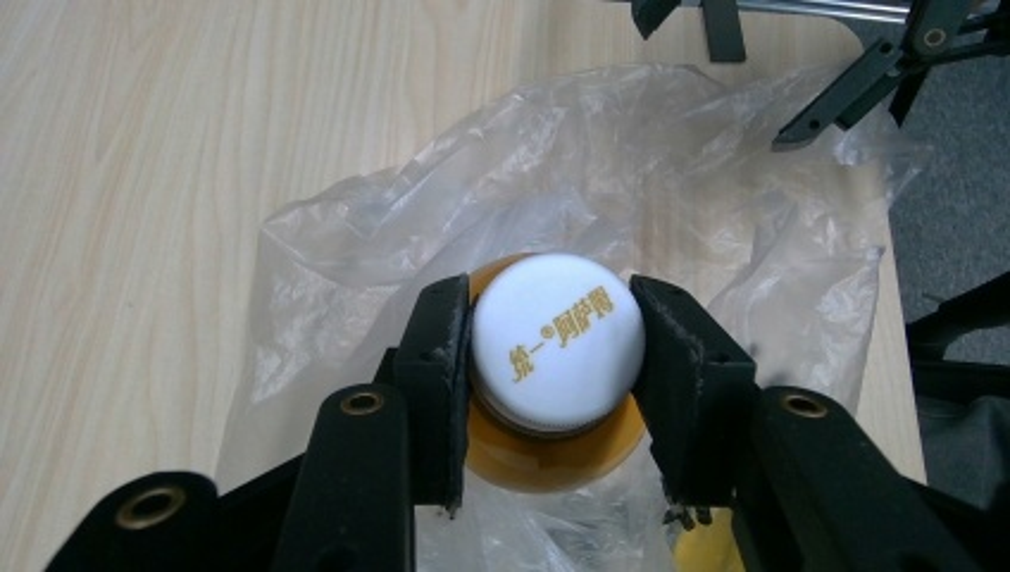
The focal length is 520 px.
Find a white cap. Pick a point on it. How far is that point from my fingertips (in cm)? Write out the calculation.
Where the fingertips would meet: at (549, 320), depth ≈ 11.4 cm
White cap: at (556, 384), depth ≈ 8.3 cm
Forward = object depth − fingertip depth = 8.3 − 11.4 = -3.1 cm
Right of the fingertips ≈ -0.1 cm
Down from the fingertips ≈ 0.8 cm
Straight-line distance = √(forward² + right² + down²) = √((-3.1)² + (-0.1)² + 0.8²) = 3.2 cm
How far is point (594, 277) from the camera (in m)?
0.088
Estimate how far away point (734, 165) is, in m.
0.261
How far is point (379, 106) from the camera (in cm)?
29.2
